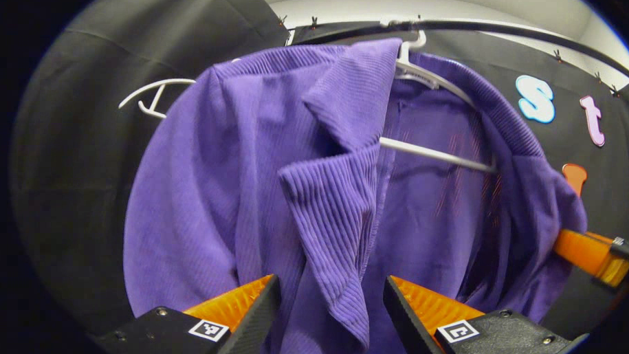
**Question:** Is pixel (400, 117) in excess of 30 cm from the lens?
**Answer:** No.

